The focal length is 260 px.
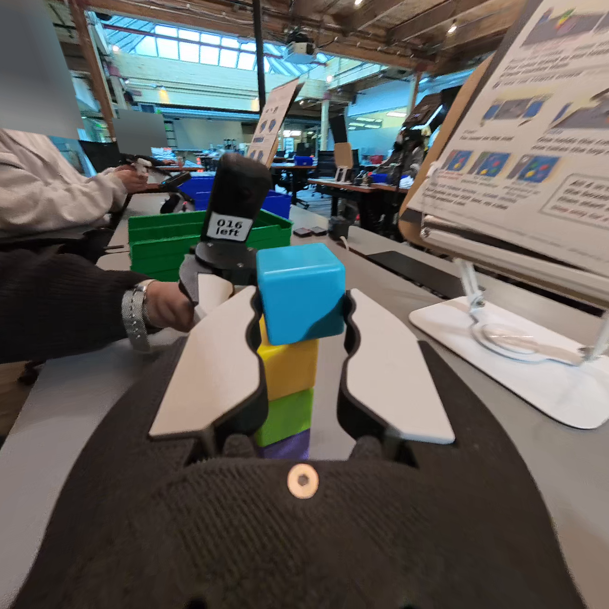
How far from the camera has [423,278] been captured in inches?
21.01

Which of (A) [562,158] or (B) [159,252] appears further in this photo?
(B) [159,252]

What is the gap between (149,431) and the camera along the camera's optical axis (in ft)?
0.20

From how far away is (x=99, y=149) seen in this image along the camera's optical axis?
186.7 centimetres

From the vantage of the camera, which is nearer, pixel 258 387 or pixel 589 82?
pixel 258 387

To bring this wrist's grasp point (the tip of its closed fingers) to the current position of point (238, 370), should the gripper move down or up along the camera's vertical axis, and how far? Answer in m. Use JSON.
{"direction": "down", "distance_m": 0.028}

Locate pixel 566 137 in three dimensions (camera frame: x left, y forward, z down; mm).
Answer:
(-230, 224, -147)

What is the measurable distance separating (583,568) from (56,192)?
125.4cm

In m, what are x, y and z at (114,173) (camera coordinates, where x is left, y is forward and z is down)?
(0.710, 0.956, -0.492)

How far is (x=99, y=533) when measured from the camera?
0.05m

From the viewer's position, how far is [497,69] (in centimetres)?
29.1

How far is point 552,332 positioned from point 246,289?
0.46 m

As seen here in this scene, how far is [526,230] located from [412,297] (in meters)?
0.24

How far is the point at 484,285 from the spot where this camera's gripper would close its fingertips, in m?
0.52

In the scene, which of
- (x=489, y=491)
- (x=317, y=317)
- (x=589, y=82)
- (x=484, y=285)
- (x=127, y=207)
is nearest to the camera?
(x=489, y=491)

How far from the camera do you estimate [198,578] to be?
1.54 inches

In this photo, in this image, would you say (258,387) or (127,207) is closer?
(258,387)

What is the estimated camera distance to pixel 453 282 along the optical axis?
0.52 metres

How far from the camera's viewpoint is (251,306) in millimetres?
112

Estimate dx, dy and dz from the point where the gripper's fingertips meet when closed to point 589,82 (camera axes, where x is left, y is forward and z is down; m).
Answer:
(-0.247, 0.075, -0.184)

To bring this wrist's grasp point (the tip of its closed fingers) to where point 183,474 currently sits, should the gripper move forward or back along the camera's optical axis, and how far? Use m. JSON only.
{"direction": "back", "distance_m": 0.095}

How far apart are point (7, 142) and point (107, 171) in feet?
0.90

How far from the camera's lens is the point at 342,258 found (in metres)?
0.63

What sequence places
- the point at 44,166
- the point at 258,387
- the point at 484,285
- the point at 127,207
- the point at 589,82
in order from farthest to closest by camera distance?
the point at 127,207
the point at 44,166
the point at 484,285
the point at 589,82
the point at 258,387

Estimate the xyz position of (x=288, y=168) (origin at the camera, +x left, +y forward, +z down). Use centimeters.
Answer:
(25.1, 400.1, -213.3)

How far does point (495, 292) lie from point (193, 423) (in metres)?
0.57

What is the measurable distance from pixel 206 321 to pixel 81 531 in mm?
64
